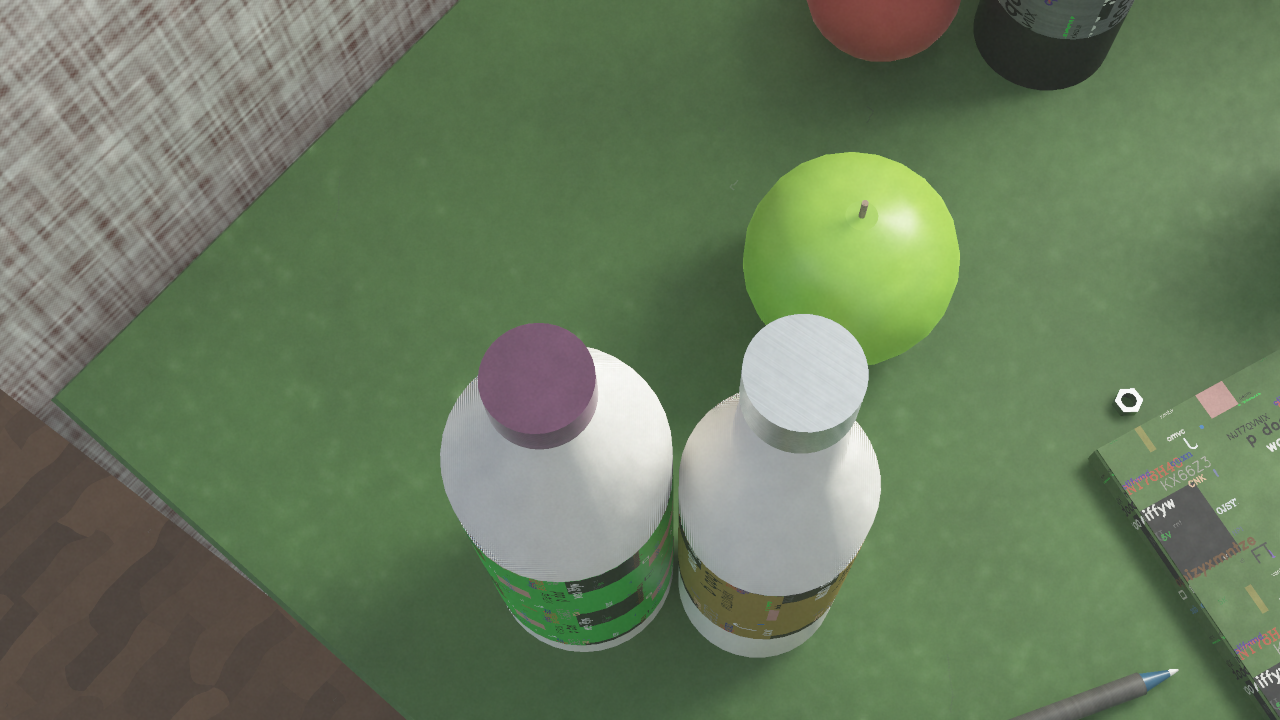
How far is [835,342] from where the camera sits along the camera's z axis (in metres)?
0.349

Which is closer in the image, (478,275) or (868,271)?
(868,271)

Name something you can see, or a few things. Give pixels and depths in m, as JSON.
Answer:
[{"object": "nut", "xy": [1130, 395], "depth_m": 0.582}]

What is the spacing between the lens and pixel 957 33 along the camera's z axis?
647 millimetres

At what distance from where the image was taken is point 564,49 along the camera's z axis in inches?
25.55

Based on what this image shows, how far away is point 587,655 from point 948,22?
30.0 centimetres

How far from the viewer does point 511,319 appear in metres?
0.604

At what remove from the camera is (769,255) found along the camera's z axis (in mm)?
543

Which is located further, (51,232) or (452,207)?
(452,207)

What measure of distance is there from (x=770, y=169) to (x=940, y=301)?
0.376ft

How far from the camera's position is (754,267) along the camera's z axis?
552 millimetres

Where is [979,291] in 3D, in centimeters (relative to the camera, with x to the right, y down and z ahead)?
(14.0, -2.8, 60.3)

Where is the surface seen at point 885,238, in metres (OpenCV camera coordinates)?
(0.089, -0.044, 0.530)

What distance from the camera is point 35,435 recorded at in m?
1.596

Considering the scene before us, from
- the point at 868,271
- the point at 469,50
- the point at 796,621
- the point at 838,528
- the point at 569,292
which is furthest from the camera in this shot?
the point at 469,50

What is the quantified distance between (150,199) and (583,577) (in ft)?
0.925

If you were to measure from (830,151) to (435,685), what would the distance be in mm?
276

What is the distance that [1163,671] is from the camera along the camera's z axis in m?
0.542
